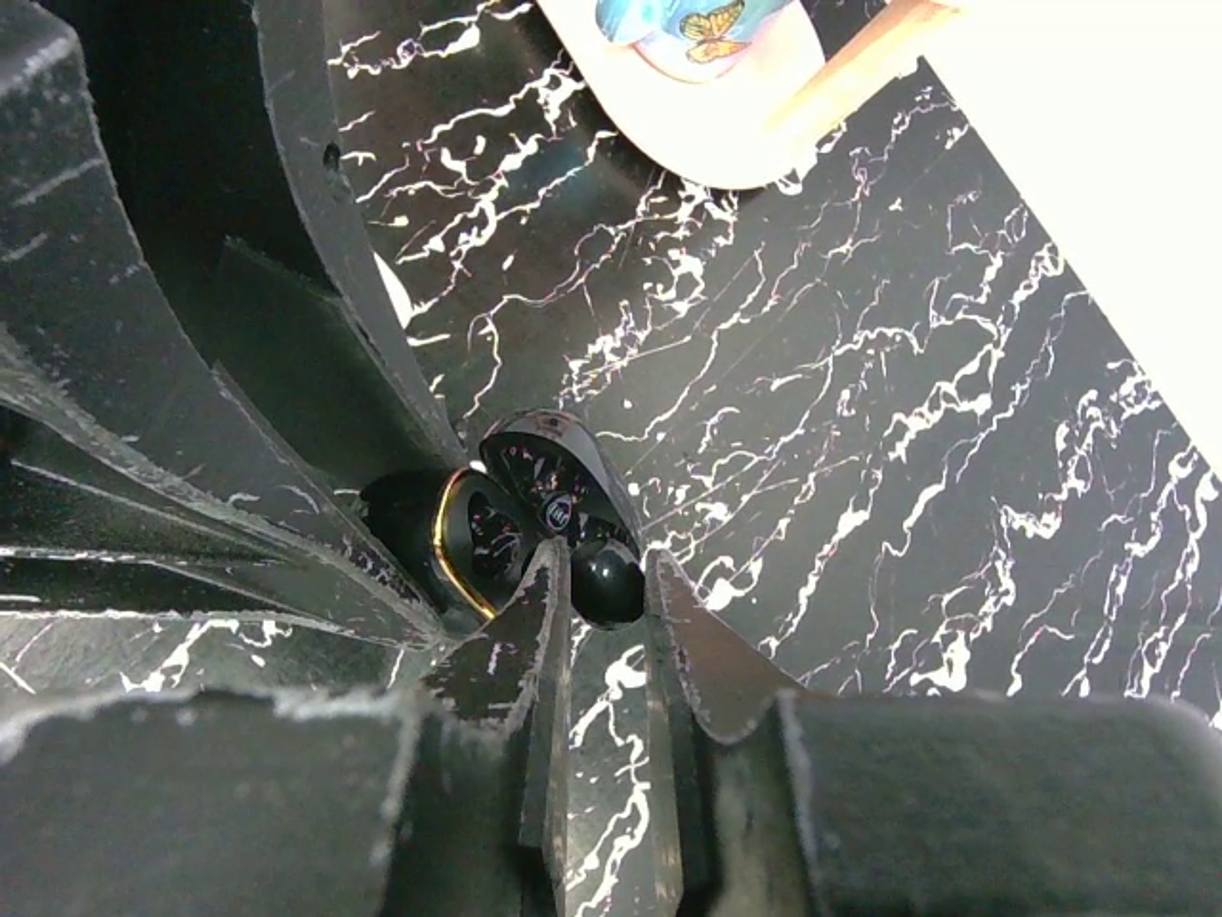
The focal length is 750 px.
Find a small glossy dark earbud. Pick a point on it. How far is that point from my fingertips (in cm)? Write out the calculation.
Where the fingertips would meet: at (609, 564), depth ≈ 14.9 cm
Small glossy dark earbud: at (608, 581), depth ≈ 14.1 cm
Ahead = object depth - fingertip depth = 14.1 - 14.9 = -0.8 cm
Right of the fingertips ≈ 0.0 cm
Down from the fingertips ≈ 0.2 cm
Total distance = sqrt(ahead^2 + right^2 + down^2) = sqrt((-0.8)^2 + 0.0^2 + 0.2^2) = 0.8 cm
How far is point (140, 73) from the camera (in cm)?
9.6
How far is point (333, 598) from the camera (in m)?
0.133
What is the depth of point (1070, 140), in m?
0.570
